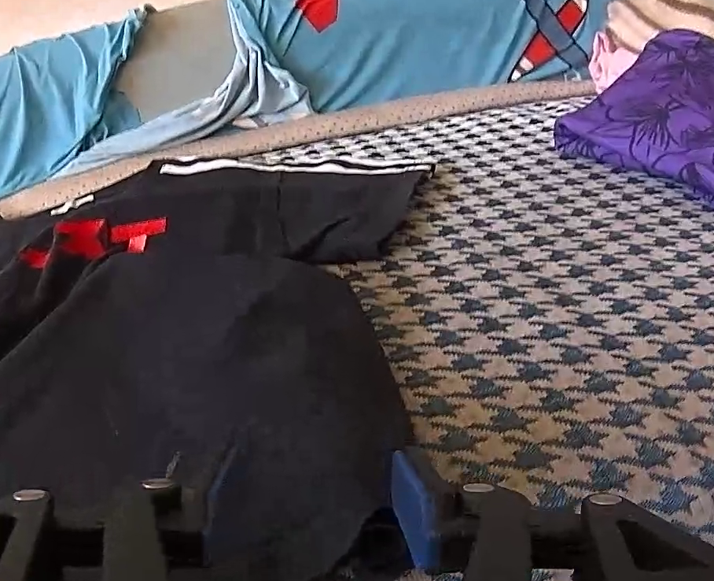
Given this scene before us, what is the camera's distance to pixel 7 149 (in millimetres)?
527

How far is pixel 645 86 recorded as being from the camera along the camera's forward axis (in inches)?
17.85

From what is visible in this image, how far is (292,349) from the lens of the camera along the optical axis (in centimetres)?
27.1

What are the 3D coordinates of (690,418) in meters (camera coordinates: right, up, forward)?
(0.152, -0.055, 0.232)

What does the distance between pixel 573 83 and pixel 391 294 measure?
489 mm

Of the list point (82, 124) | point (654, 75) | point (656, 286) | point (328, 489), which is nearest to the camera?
point (328, 489)

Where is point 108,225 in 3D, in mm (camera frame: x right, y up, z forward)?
(-191, 52, 422)

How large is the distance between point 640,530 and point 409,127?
55.4 centimetres

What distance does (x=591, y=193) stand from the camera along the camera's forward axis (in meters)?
0.43

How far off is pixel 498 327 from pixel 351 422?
0.11m

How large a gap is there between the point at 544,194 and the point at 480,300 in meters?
0.15

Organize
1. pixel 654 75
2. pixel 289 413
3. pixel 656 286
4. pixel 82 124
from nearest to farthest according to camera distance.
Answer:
pixel 289 413, pixel 656 286, pixel 654 75, pixel 82 124

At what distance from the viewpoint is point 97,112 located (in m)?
0.54

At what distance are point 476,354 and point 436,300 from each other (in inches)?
2.18

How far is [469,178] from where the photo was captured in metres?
0.47

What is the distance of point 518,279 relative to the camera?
344 millimetres

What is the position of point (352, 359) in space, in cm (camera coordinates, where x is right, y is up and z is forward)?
(-0.2, -3.1, 26.7)

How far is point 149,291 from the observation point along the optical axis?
13.01 inches

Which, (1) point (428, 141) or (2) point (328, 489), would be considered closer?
(2) point (328, 489)

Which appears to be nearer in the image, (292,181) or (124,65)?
(292,181)

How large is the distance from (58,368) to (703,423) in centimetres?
32.2

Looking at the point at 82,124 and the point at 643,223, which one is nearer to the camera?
the point at 643,223

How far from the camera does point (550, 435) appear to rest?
0.24 meters
